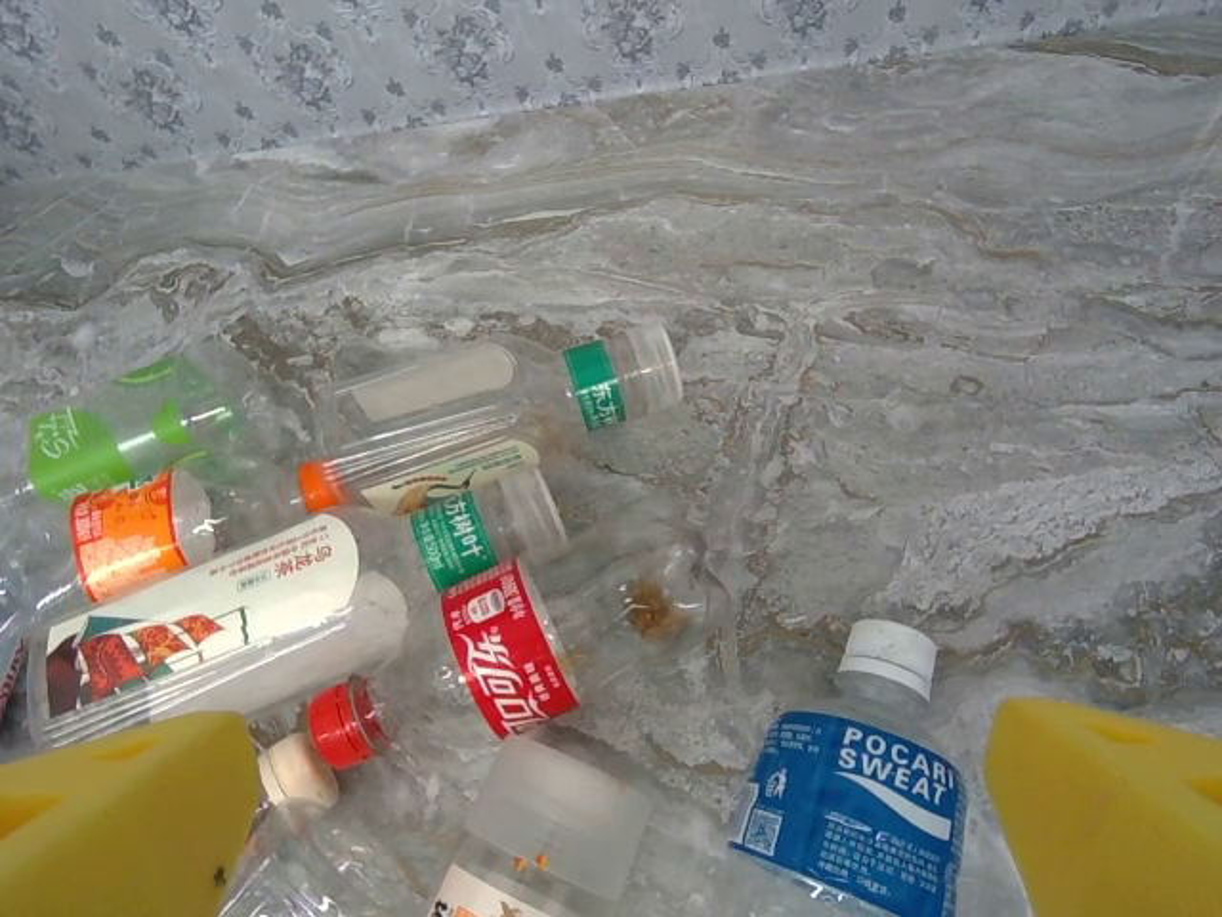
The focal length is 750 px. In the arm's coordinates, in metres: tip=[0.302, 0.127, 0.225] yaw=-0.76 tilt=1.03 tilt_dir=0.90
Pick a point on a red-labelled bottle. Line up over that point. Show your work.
Red-labelled bottle: pixel (510, 661)
Where the gripper would land: (717, 873)
Offset right in the picture ≈ -0.062 m
Offset up in the picture ≈ 0.062 m
Picture right, in the arm's axes = (cos(yaw), sin(yaw)) = (cos(-0.76), sin(-0.76)) = (0.725, -0.689)
Picture up, in the arm's axes = (-sin(yaw), cos(yaw)) = (0.689, 0.725)
Move = offset right × picture right + offset up × picture up = -0.062 × (0.725, -0.689) + 0.062 × (0.689, 0.725) = (-0.002, 0.088) m
Target = tip + move = (0.302, 0.127) + (-0.002, 0.088) = (0.300, 0.215) m
Length of the move = √((-0.002)² + 0.088²) = 0.088 m
Lined up before the move (within 0.02 m)? 0.088 ≥ 0.02, so no
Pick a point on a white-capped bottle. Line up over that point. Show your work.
White-capped bottle: pixel (854, 805)
Where the gripper would land: (717, 873)
Offset right in the picture ≈ 0.045 m
Offset up in the picture ≈ 0.012 m
Picture right, in the arm's axes = (cos(yaw), sin(yaw)) = (cos(-0.76), sin(-0.76)) = (0.725, -0.689)
Picture up, in the arm's axes = (-sin(yaw), cos(yaw)) = (0.689, 0.725)
Move = offset right × picture right + offset up × picture up = 0.045 × (0.725, -0.689) + 0.012 × (0.689, 0.725) = (0.041, -0.022) m
Target = tip + move = (0.302, 0.127) + (0.041, -0.022) = (0.343, 0.105) m
Length of the move = √(0.041² + (-0.022)²) = 0.047 m
Lined up before the move (within 0.02 m)? 0.047 ≥ 0.02, so no
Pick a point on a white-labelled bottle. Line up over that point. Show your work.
White-labelled bottle: pixel (201, 633)
Where the gripper would land: (717, 873)
Offset right in the picture ≈ -0.176 m
Offset up in the picture ≈ 0.077 m
Picture right, in the arm's axes = (cos(yaw), sin(yaw)) = (cos(-0.76), sin(-0.76)) = (0.725, -0.689)
Picture up, in the arm's axes = (-sin(yaw), cos(yaw)) = (0.689, 0.725)
Move = offset right × picture right + offset up × picture up = -0.176 × (0.725, -0.689) + 0.077 × (0.689, 0.725) = (-0.075, 0.177) m
Target = tip + move = (0.302, 0.127) + (-0.075, 0.177) = (0.227, 0.304) m
Length of the move = √((-0.075)² + 0.177²) = 0.192 m
Lined up before the move (within 0.02 m)? 0.192 ≥ 0.02, so no
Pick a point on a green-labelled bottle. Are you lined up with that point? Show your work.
Green-labelled bottle: pixel (602, 383)
Where the gripper would land: (717, 873)
Offset right in the picture ≈ -0.030 m
Offset up in the picture ≈ 0.187 m
Picture right, in the arm's axes = (cos(yaw), sin(yaw)) = (cos(-0.76), sin(-0.76)) = (0.725, -0.689)
Picture up, in the arm's axes = (-sin(yaw), cos(yaw)) = (0.689, 0.725)
Move = offset right × picture right + offset up × picture up = -0.030 × (0.725, -0.689) + 0.187 × (0.689, 0.725) = (0.107, 0.156) m
Target = tip + move = (0.302, 0.127) + (0.107, 0.156) = (0.409, 0.283) m
Length of the move = √(0.107² + 0.156²) = 0.189 m
Lined up (within 0.02 m)? 0.189 ≥ 0.02, so no
